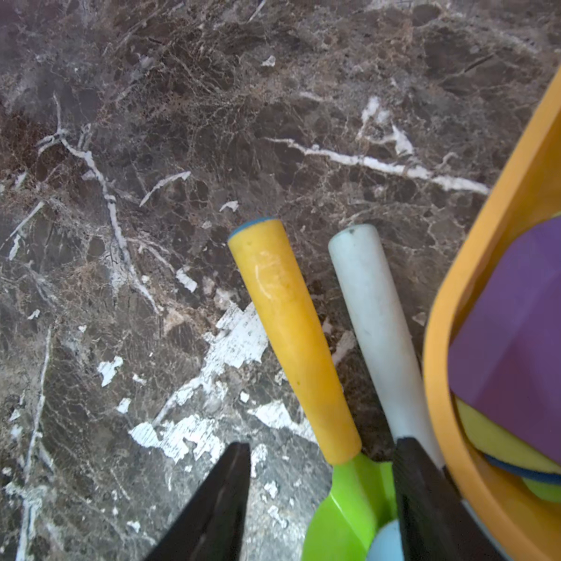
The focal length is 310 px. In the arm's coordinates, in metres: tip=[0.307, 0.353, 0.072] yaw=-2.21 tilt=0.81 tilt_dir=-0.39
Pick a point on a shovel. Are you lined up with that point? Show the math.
Shovel: pixel (358, 507)
Where the gripper would land, going straight down: (340, 442)
Gap right in the image ≈ 0.005 m
Gap up in the image ≈ -0.024 m
Image right, in the arm's axes = (cos(yaw), sin(yaw)) = (cos(-2.21), sin(-2.21)) = (-0.597, -0.803)
Image up, in the arm's axes = (-sin(yaw), cos(yaw)) = (0.803, -0.597)
Move = gap right × image right + gap up × image up = 0.005 × (-0.597, -0.803) + (-0.024) × (0.803, -0.597) = (-0.022, 0.010) m
Target = tip + move = (0.307, 0.353) + (-0.022, 0.010) = (0.285, 0.363) m
Distance to move = √((-0.022)² + 0.010²) = 0.024 m
Lined up (within 0.02 m)? 0.024 ≥ 0.02, so no
